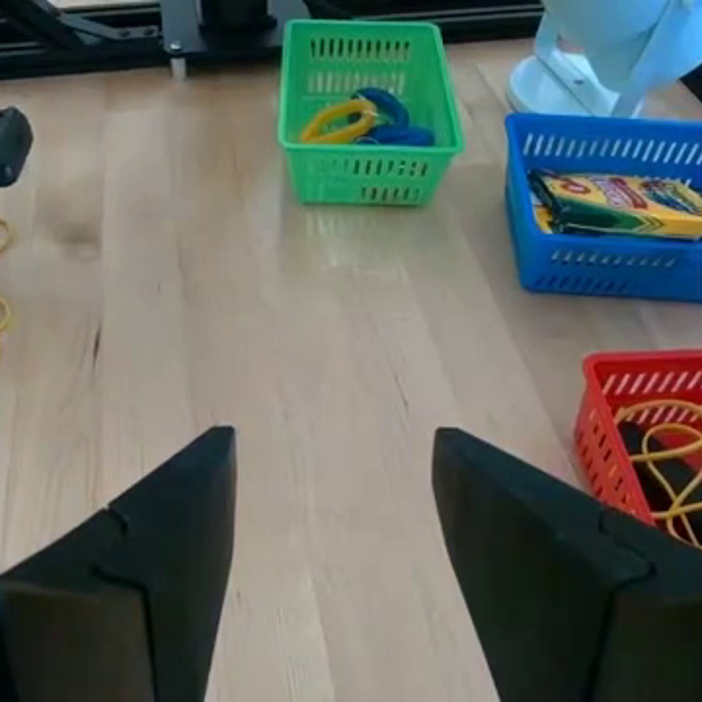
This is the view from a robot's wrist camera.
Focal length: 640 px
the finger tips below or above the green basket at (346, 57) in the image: below
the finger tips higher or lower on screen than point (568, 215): lower
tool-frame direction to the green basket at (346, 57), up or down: up
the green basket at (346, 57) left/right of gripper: right
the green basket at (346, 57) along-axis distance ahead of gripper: 437 millimeters
